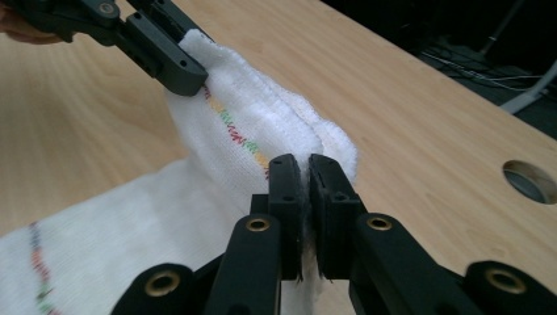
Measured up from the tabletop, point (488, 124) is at 0.0 cm.
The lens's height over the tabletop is 19.1 cm.
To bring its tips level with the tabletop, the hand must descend 10.0 cm.
